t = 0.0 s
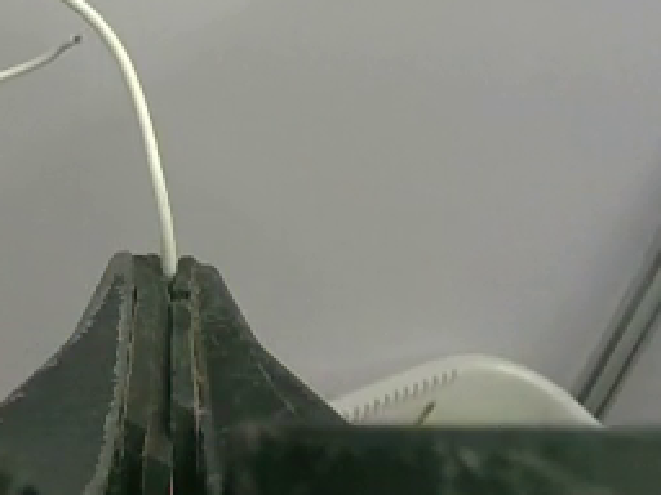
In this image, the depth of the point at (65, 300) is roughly seventy-one centimetres.
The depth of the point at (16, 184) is sixty-four centimetres.
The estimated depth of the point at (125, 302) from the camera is twelve centimetres.
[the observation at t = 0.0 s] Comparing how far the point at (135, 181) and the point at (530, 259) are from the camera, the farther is the point at (530, 259).
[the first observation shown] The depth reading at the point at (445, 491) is three centimetres.
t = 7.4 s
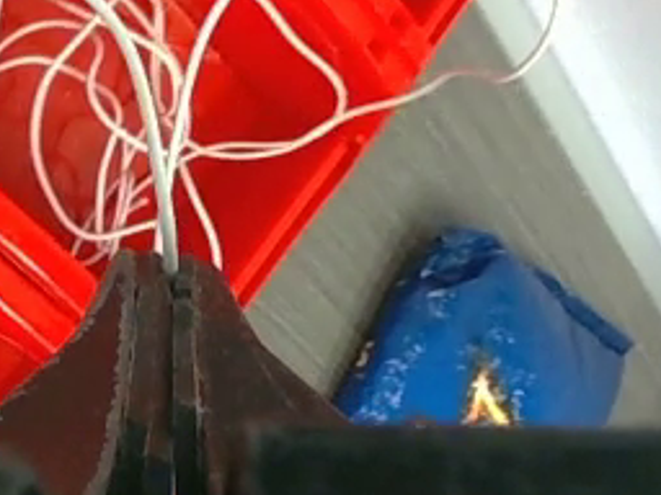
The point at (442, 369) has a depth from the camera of forty-two centimetres.
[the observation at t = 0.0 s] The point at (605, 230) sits ninety-five centimetres from the camera.
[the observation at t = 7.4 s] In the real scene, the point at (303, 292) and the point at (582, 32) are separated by eighteen centimetres, point to point.
